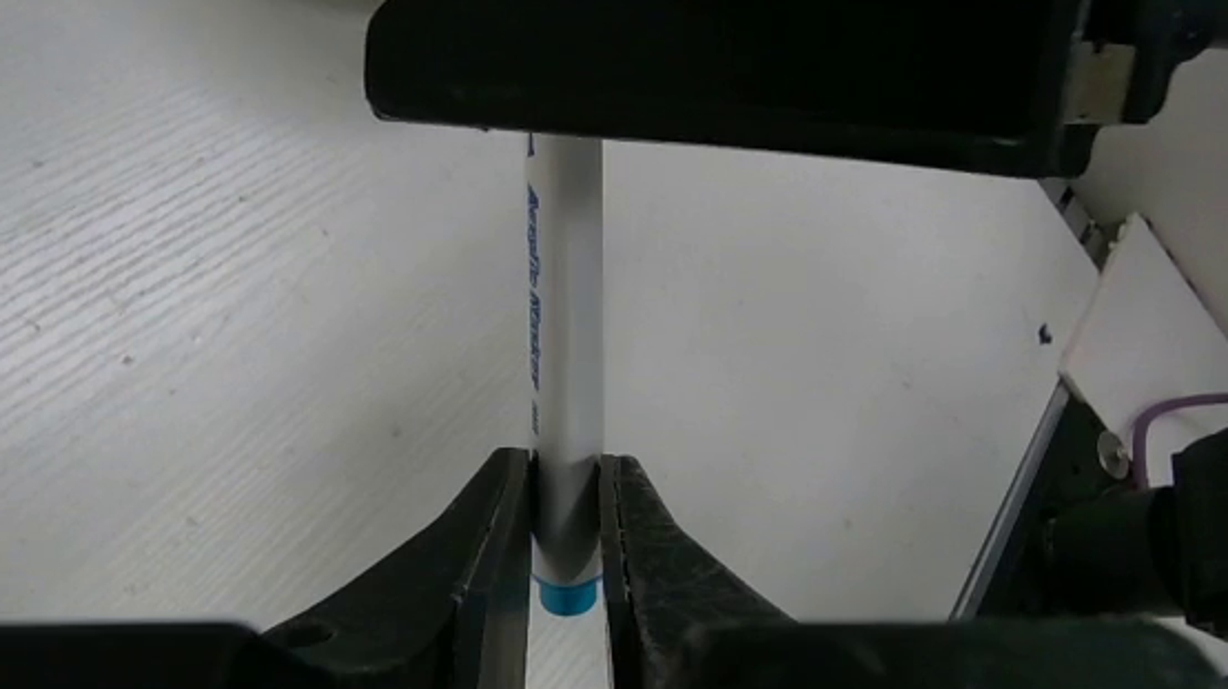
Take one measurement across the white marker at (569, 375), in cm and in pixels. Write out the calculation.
True span ~ 1.2 cm
Edges: (530, 375), (601, 375)
Apparent span = 601 - 530 = 71 px
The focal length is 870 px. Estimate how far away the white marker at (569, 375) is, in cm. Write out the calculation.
Distance = focal length * true span / apparent span = 870 * 1.2 / 71 = 14.7 cm
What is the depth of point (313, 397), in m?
0.28
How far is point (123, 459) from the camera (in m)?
0.24
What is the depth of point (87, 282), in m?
0.25
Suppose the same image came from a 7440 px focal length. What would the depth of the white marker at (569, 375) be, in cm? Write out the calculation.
Distance = focal length * true span / apparent span = 7440 * 1.2 / 71 = 125.7 cm
